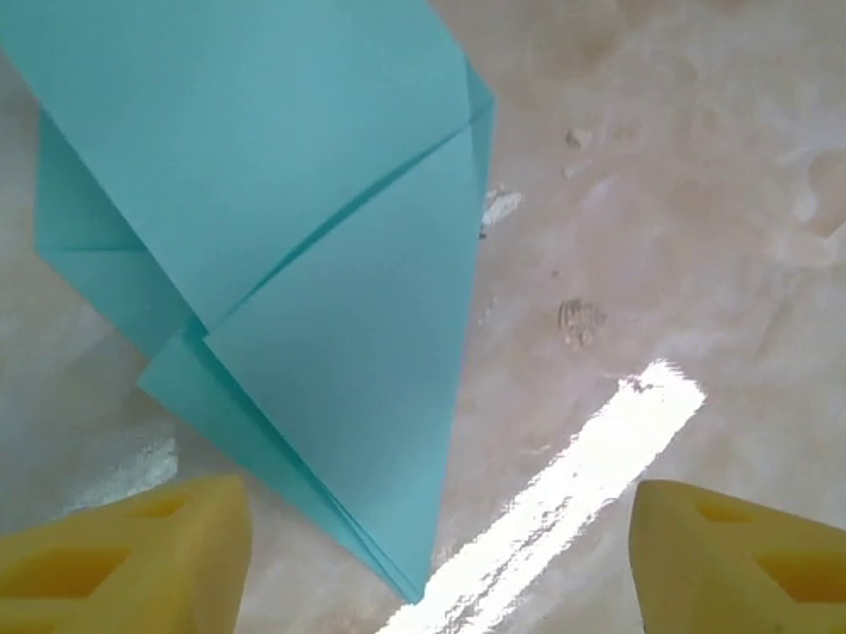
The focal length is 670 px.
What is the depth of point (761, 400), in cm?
21.0
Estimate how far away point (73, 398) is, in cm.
16.7
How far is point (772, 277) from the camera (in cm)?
21.8
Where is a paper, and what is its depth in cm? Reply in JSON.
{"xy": [267, 123], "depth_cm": 16.0}
